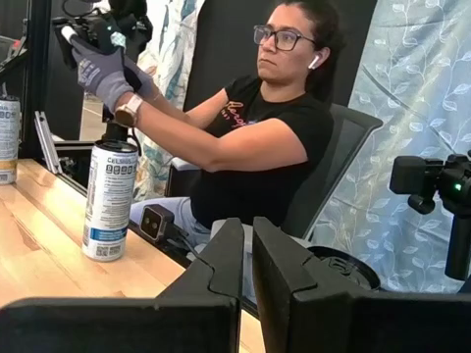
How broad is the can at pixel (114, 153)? ~53 mm
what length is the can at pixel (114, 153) ~163 mm
